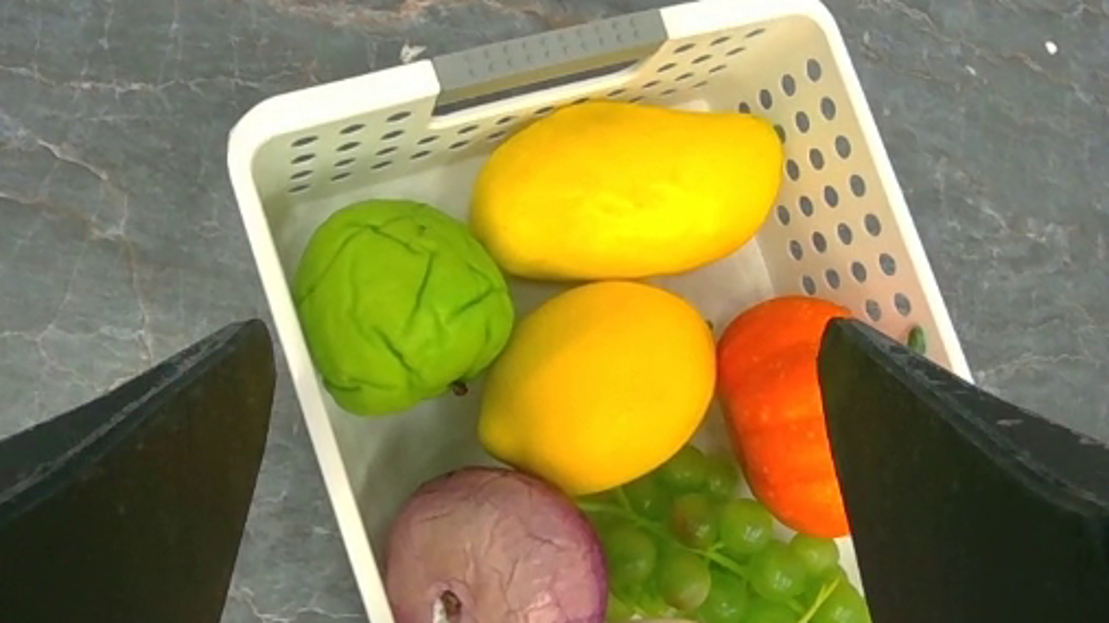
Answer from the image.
1. Tapping the orange pumpkin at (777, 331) on its right edge sends it which way, away from the centre or toward the centre of the image?
toward the centre
2. Is there more horizontal room between the orange pumpkin and the left edge of the photo than between it and the right edge?
yes
3. If the photo were rotated 90 degrees clockwise, which would be further left: the orange pumpkin or the yellow mango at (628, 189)?
the orange pumpkin
4. If you convert top-origin pixel y to y-up coordinates using y' = height - y, which has the smaller y', the orange pumpkin or the yellow mango?
the orange pumpkin
